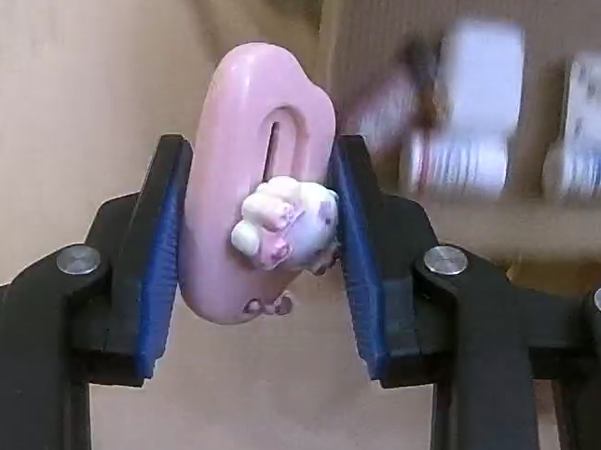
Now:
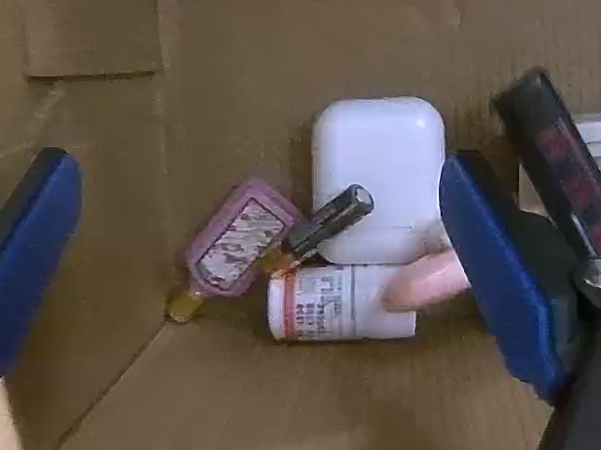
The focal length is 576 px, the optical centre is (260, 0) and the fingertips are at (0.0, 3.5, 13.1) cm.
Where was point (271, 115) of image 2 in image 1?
[412, 33]
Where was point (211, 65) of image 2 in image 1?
out of view
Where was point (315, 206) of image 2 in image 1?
[444, 92]
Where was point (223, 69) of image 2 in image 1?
out of view
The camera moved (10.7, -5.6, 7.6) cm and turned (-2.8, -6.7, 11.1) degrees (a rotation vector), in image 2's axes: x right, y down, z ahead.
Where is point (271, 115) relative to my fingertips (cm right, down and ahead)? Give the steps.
Match in image 1: (412, 33)
Lens distortion: small
Without the rotation = (412, 33) rotated by (2.8, 6.7, -11.1) degrees = (487, -32)
Disparity in x = 487 - 271 = 216 px
Pixels from centre = 487 - 260 = 227 px
Depth = (focal length * move right - pixels from centre * move ahead) / disparity = (576 * 10.7 - 227 * 7.6) / 216 = (6163.2 - 1725.2) / 216 = 4438 / 216 = 20.5 cm
Right of the camera = (x - centre x) * depth / focal length = (271 - 260) * 20.5 / 576 = 0.4 cm
Down from the camera = (y - centre y) * depth / focal length = (115 - 0) * 20.5 / 576 = 4.1 cm
From the fingertips = (right, down, depth) - fingertips = (0.4, 4.1, 20.5) - (0.0, 3.5, 13.1) = (0.4, 0.6, 7.4) cm
Is that point where the fingertips would close? no
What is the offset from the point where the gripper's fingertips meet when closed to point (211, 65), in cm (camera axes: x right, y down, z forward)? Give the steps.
Match in image 1: out of view, so can't triangulate
Depth by eye: about 20.4 cm
Right of the camera = (x - centre x) * depth / focal length = (211 - 260) * 20.4 / 576 = -1.7 cm
Down from the camera = (y - centre y) * depth / focal length = (65 - 0) * 20.4 / 576 = 2.3 cm
From the fingertips = (right, down, depth) - fingertips = (-1.7, 2.3, 20.4) - (0.0, 3.5, 13.1) = (-1.7, -1.2, 7.3) cm
Is that point where the fingertips would close? no
